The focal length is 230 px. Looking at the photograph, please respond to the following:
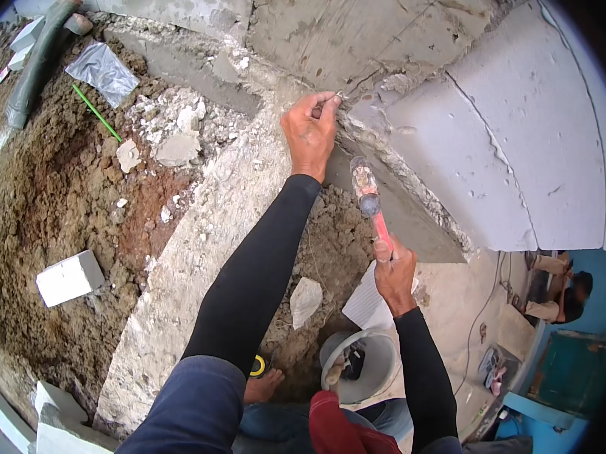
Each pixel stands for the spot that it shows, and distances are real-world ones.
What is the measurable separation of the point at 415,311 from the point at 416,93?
0.358m

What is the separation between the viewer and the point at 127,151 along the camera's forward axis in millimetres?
442

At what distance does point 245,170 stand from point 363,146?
0.224 m

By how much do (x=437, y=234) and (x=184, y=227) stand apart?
0.566m

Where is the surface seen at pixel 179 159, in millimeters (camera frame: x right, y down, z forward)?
(-267, -154, 445)

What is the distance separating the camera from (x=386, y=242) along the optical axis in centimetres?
33.5

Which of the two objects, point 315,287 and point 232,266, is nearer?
point 232,266

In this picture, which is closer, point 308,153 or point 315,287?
point 308,153

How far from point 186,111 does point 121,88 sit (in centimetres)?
19.7

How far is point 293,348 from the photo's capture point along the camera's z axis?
1.945 ft

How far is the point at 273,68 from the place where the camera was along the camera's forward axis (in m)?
0.342

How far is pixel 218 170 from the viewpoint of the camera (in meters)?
0.347

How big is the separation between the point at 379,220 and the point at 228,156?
0.819ft

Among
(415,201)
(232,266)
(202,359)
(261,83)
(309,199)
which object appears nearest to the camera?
(202,359)

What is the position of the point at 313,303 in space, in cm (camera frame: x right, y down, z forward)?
(2.9, 18.5, 54.9)

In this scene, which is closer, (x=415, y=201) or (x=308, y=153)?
(x=308, y=153)

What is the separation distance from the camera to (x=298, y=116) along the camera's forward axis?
312 mm

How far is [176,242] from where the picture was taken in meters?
0.327

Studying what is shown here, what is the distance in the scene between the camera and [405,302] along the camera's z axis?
35.9 centimetres

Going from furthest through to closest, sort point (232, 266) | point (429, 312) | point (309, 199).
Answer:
point (429, 312) → point (309, 199) → point (232, 266)

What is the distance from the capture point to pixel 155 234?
1.492ft

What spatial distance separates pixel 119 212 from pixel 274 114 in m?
0.430

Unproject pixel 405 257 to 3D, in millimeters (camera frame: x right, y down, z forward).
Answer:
(168, 48, 351)
